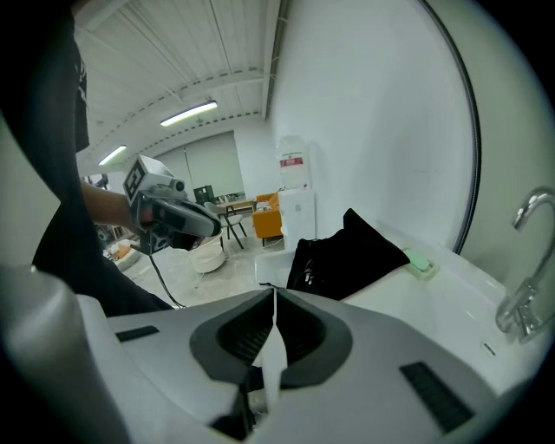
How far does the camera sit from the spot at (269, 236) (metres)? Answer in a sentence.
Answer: The spot at (269, 236) lies at roughly 1.924 metres from the camera.
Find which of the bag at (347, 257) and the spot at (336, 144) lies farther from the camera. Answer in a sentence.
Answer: Ranking the bag at (347, 257) and the spot at (336, 144) by depth, the farther comes out as the spot at (336, 144).
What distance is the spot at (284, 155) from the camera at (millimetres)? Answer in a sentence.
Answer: The z-distance from the camera to the spot at (284, 155) is 1035 millimetres.
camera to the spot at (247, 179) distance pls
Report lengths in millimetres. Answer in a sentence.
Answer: Seen from the camera, the spot at (247, 179) lies at a depth of 3737 millimetres.
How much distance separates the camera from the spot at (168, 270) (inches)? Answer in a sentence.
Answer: The z-distance from the camera to the spot at (168, 270) is 65.0 inches.
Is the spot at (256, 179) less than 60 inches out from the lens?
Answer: no
